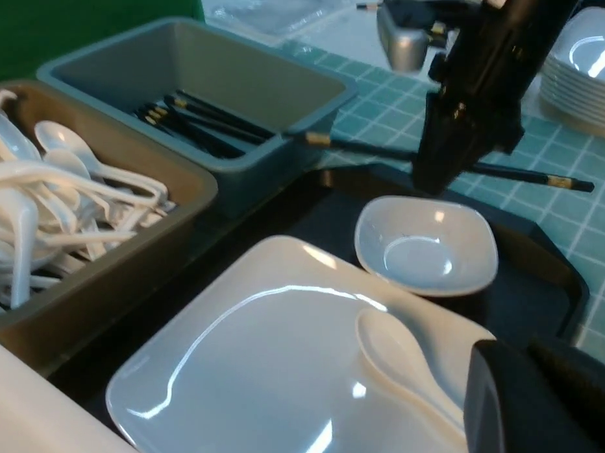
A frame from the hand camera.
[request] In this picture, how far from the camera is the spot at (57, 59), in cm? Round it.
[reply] Roughly 66 cm from the viewpoint.
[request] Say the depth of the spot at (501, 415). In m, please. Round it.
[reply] The camera is 0.09 m from the spot at (501, 415).
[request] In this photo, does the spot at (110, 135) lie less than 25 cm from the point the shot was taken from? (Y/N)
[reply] N.
